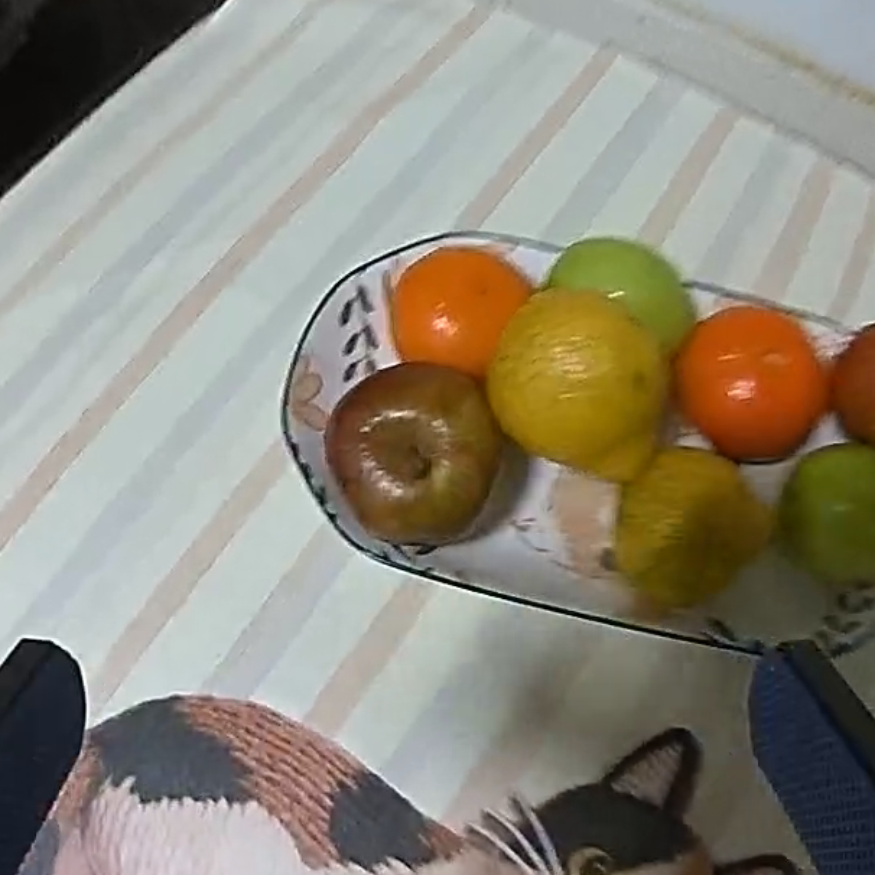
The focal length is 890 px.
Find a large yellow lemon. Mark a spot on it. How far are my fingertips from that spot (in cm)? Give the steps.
Where the fingertips would meet: at (410, 627), depth ≈ 13.1 cm
Large yellow lemon: at (576, 377), depth ≈ 28.2 cm
Forward = object depth - fingertip depth = 28.2 - 13.1 = 15.1 cm
Right of the fingertips ≈ 5.3 cm
Down from the fingertips ≈ -4.1 cm
Total distance = sqrt(forward^2 + right^2 + down^2) = sqrt(15.1^2 + 5.3^2 + (-4.1)^2) = 16.5 cm
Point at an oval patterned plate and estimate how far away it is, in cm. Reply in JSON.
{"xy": [328, 341], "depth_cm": 36.6}
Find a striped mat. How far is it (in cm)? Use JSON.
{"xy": [263, 225], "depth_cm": 42.5}
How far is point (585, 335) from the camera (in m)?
0.28
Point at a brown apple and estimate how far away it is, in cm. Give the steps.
Position in the image: (415, 449)
Opposite edges: (376, 373), (458, 539)
Size in the image = sqrt((458 - 376)^2 + (539 - 373)^2) = 185 px
True size ≈ 6.3 cm
Distance = focal length * true size / size in the image = 890 * 6.3 / 185 = 30.3 cm
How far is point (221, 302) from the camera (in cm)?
40.4
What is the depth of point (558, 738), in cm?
31.0
